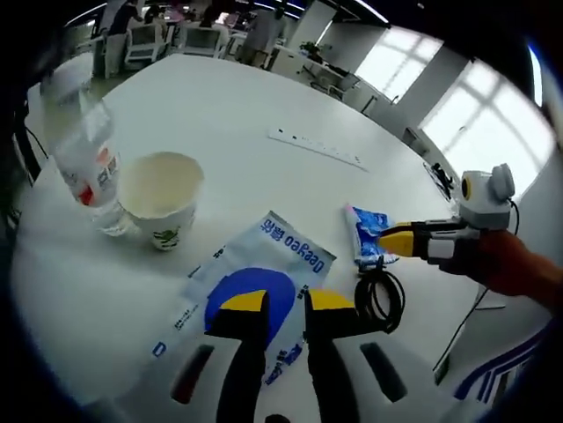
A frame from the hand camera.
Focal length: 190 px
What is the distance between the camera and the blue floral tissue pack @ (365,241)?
27.8 centimetres
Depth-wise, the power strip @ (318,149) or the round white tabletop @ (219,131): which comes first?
The round white tabletop
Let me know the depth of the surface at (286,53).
207.1 centimetres
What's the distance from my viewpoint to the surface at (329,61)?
395.5 centimetres
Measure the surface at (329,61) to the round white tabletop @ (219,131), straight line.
562.4 centimetres
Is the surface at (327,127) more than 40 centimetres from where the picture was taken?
Yes
